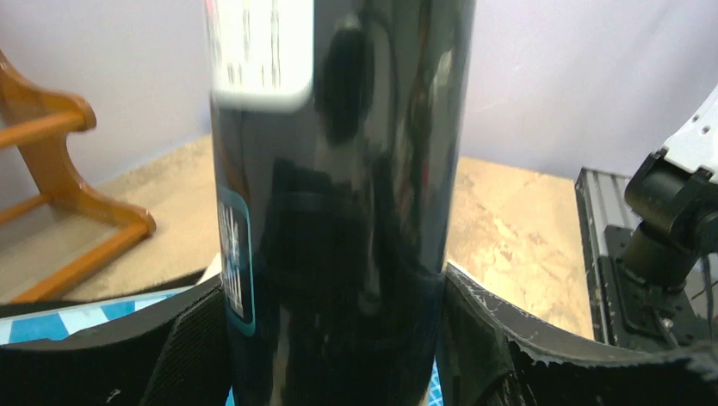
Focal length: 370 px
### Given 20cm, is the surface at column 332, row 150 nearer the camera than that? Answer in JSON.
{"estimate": true}

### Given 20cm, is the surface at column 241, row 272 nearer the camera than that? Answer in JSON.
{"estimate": true}

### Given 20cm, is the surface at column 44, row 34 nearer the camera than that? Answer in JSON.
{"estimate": false}

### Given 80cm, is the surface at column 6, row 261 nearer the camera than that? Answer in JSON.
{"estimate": true}

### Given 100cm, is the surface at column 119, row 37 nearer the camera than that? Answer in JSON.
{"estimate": true}

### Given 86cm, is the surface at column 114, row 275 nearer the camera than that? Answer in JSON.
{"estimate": true}

